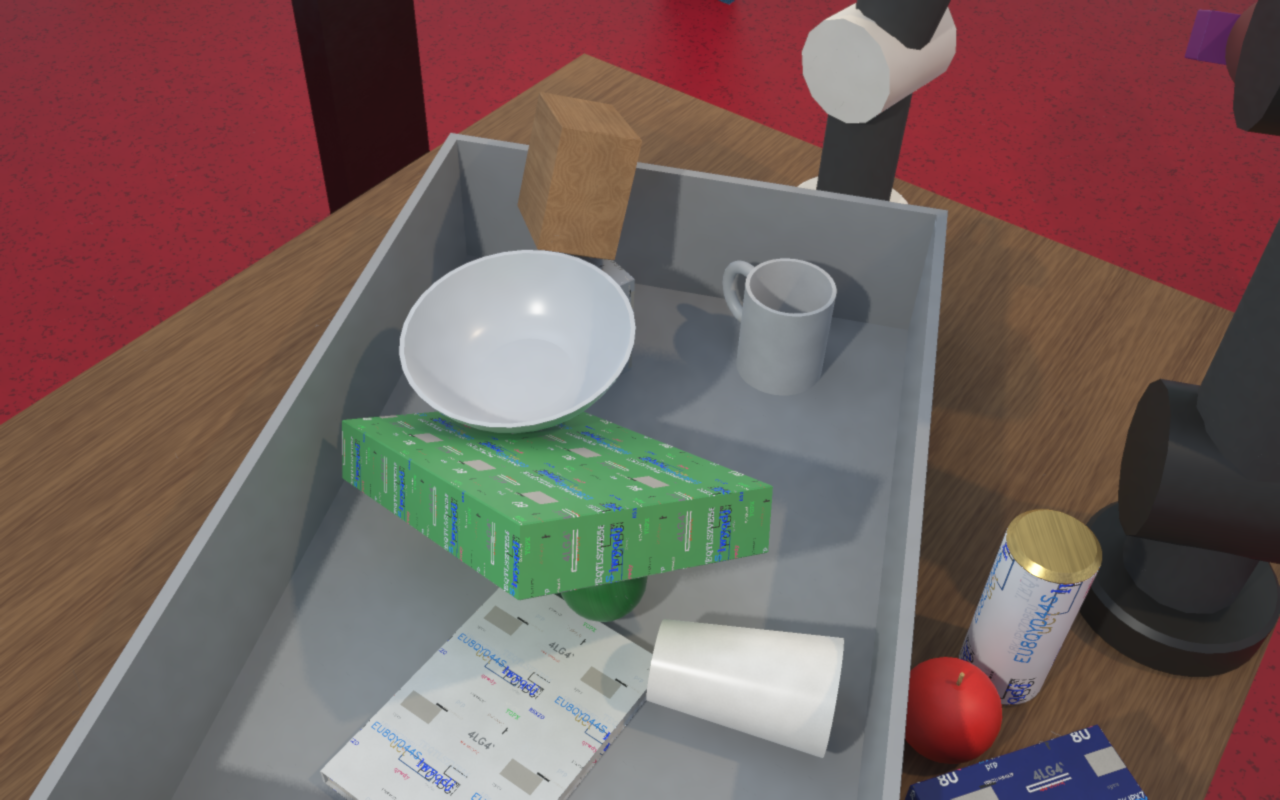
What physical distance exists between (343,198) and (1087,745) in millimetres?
1644

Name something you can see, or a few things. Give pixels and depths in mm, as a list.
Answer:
- mug (776, 336): 904 mm
- cup (750, 680): 688 mm

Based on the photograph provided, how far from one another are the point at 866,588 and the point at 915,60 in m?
0.410

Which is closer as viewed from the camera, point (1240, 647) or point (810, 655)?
point (810, 655)

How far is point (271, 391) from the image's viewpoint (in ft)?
3.068

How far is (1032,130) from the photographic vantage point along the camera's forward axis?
2.632 m

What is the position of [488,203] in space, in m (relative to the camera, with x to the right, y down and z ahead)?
(-0.127, -0.165, 1.013)

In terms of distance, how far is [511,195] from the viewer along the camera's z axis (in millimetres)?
1002

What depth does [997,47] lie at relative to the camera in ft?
9.482

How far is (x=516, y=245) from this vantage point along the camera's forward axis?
1038 millimetres

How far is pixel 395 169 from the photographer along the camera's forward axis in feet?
6.816

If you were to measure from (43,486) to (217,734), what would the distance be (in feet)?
0.851

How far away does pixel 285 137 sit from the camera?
2.524 metres

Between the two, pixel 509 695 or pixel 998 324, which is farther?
pixel 998 324

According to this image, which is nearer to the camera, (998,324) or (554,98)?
(554,98)

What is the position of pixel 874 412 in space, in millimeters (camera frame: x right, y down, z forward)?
(181, 10, 935)

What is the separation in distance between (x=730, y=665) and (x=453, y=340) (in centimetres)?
30.0

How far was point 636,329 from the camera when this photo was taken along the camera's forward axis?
995mm
